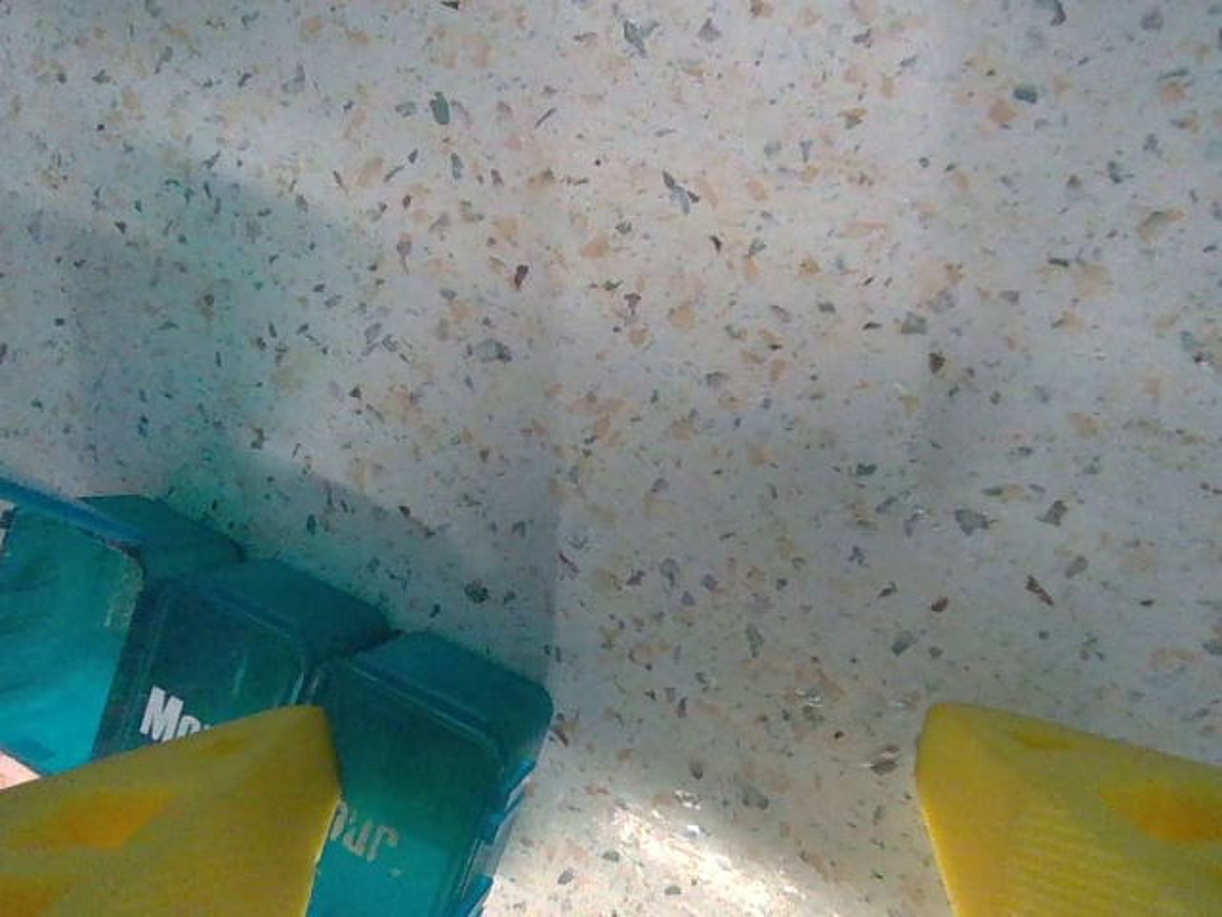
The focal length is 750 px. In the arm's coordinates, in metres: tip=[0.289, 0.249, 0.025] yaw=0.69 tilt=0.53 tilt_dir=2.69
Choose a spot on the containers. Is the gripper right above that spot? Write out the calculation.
Containers: pixel (409, 738)
Spot straight below the gripper: (649, 706)
Offset right in the picture ≈ -0.028 m
Offset up in the picture ≈ -0.001 m
Picture right, in the arm's axes = (cos(yaw), sin(yaw)) = (cos(0.69), sin(0.69)) = (0.771, 0.637)
Picture up, in the arm's axes = (-sin(yaw), cos(yaw)) = (-0.637, 0.771)
Move = offset right × picture right + offset up × picture up = -0.028 × (0.771, 0.637) + (-0.001) × (-0.637, 0.771) = (-0.021, -0.019) m
Target = tip + move = (0.289, 0.249) + (-0.021, -0.019) = (0.268, 0.230) m
Length of the move = √((-0.021)² + (-0.019)²) = 0.028 m
Lined up (within 0.02 m)? 0.028 ≥ 0.02, so no
